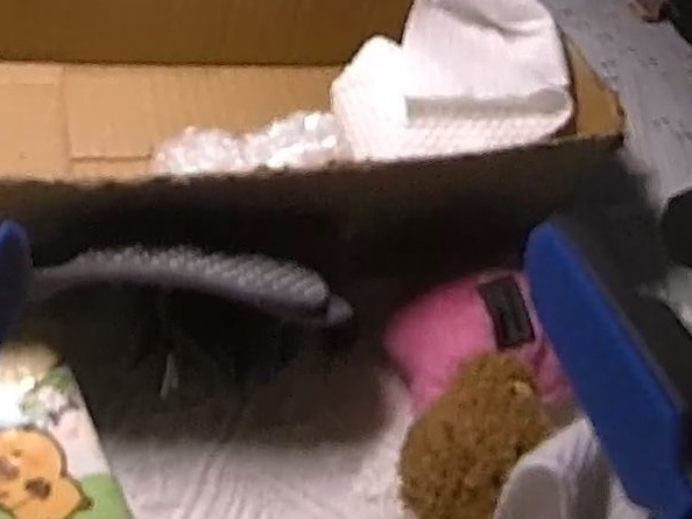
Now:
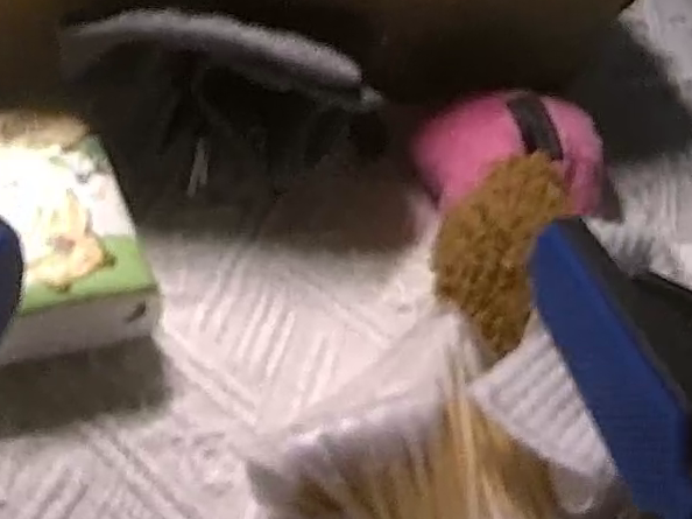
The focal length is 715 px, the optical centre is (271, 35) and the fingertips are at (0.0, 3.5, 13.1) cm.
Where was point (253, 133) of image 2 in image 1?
[221, 352]
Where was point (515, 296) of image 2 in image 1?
[477, 509]
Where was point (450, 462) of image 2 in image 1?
out of view
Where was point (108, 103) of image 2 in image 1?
[76, 327]
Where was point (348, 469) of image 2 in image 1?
out of view
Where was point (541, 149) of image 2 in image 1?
[511, 342]
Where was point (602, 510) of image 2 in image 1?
out of view
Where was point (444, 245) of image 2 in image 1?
[410, 457]
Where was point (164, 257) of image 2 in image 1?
[140, 466]
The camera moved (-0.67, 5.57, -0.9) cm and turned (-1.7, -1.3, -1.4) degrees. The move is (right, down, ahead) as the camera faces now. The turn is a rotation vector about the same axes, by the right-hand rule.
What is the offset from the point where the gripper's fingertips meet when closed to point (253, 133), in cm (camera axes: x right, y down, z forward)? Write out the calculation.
In image 1: (221, 352)
Lens distortion: too large to triangulate
Estimated depth ≈ 20.0 cm
Right of the camera = (x - centre x) · depth / focal length = (253 - 271) · 20.0 / 715 = -0.5 cm
Down from the camera = (y - centre y) · depth / focal length = (133 - 35) · 20.0 / 715 = 2.7 cm
From the fingertips = (right, down, depth) - fingertips = (-0.5, 2.7, 20.0) - (0.0, 3.5, 13.1) = (-0.5, -0.8, 6.9) cm
Would the fingertips close on that exact spot? no
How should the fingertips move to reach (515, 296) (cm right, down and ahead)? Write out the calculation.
In image 1: (477, 509)
Lens distortion: too large to triangulate
Estimated depth ≈ 16.1 cm
Right of the camera ≈ 6.0 cm
Down from the camera ≈ 6.5 cm
From the fingertips = (right, down, depth) - fingertips = (6.0, 6.5, 16.1) - (0.0, 3.5, 13.1) = (6.0, 3.0, 3.0) cm
Would the fingertips close on that exact spot? no
